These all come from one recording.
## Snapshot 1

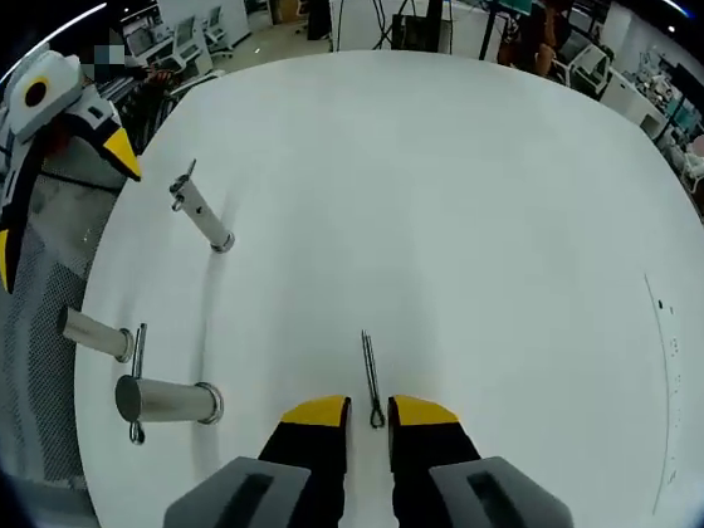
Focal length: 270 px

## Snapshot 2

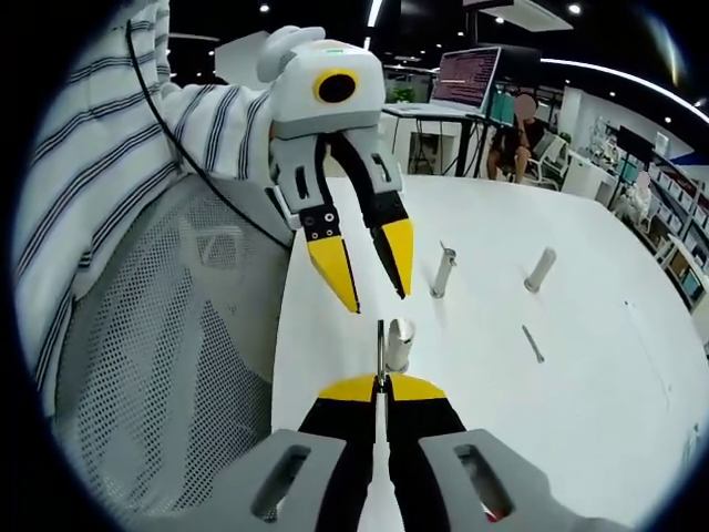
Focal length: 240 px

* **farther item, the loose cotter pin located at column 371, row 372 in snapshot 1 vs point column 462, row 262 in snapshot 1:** Point column 462, row 262 in snapshot 1.
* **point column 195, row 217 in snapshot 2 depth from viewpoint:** 7.7in.
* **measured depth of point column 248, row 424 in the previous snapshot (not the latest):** 4.6in.
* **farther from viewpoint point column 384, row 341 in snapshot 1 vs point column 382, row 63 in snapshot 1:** Point column 382, row 63 in snapshot 1.
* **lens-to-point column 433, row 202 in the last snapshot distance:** 17.4in.
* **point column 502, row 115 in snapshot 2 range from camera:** 47.2in.
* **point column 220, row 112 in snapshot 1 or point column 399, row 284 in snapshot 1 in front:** Point column 399, row 284 in snapshot 1.
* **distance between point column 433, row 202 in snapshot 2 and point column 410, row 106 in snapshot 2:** 14.7in.
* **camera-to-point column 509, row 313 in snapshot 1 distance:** 5.5in.
